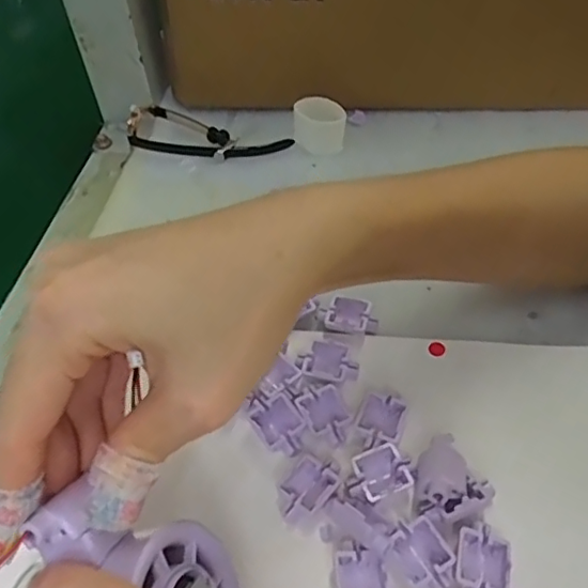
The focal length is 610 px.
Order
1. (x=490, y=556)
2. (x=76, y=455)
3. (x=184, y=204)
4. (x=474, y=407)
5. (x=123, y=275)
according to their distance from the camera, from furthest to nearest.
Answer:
(x=184, y=204), (x=474, y=407), (x=490, y=556), (x=76, y=455), (x=123, y=275)

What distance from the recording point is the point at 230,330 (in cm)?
16.4

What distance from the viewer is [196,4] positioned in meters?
0.362

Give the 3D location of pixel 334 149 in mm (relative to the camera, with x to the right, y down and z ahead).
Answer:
(26, -93, 391)

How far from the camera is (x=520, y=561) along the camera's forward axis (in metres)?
0.230

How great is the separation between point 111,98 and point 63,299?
0.975ft

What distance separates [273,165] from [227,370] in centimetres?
23.7

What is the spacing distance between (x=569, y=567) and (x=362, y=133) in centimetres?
28.7

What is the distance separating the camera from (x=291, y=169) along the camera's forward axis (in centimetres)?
38.3

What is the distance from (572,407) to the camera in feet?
0.875

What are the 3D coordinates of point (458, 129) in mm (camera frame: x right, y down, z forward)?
(111, -111, 411)

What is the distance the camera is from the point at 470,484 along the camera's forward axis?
240mm

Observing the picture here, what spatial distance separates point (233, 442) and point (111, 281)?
0.424 ft

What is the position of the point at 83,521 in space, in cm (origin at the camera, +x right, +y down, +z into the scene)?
(-6.0, 6.5, 17.4)

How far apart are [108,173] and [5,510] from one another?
27.1 centimetres

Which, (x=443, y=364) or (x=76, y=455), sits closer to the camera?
(x=76, y=455)

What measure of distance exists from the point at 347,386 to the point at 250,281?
0.130m

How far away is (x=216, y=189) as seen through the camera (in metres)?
0.366

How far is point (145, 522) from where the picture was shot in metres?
0.236

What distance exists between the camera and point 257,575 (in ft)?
0.756

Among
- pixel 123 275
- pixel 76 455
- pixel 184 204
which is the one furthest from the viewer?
pixel 184 204

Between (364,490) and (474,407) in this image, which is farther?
(474,407)
